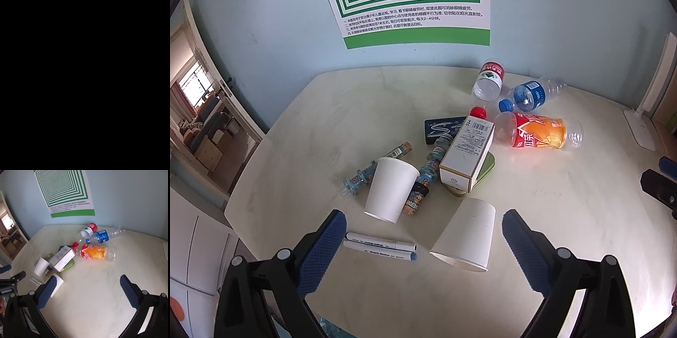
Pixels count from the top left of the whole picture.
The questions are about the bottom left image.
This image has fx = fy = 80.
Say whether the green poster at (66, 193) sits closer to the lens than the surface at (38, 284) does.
nope

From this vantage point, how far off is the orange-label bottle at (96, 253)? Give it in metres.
It's 0.312 metres away.

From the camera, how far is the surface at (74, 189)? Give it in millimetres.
Approximately 394 millimetres.

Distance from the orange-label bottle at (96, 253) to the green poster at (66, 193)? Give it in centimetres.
48.7 centimetres or so.

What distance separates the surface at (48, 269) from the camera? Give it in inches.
About 14.3 inches.

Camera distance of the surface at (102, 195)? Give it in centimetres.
I'd estimate 35.7 centimetres.

